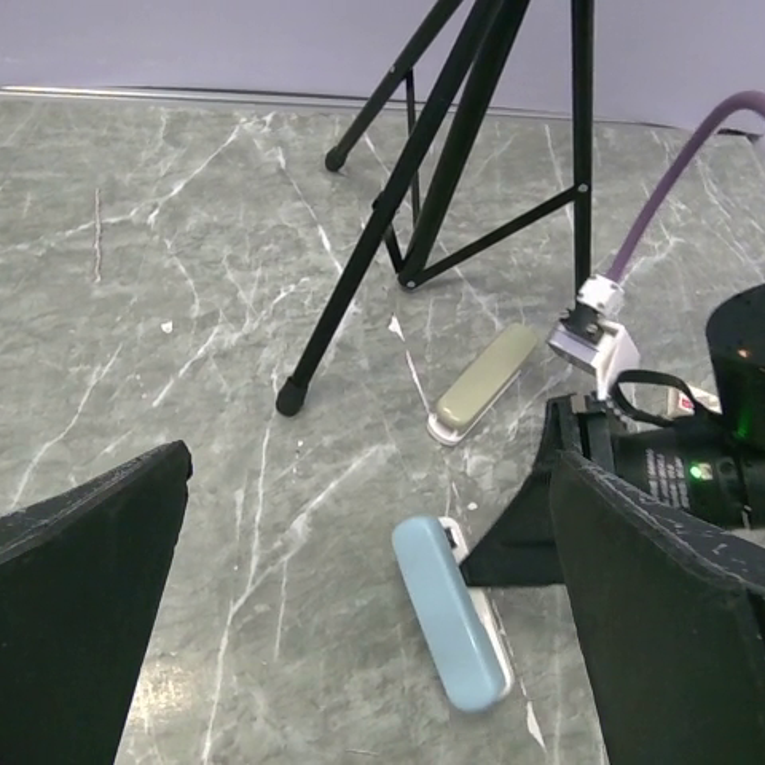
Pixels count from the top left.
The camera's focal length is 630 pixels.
Measured from the fingertips, the tripod is 27.8 centimetres away.
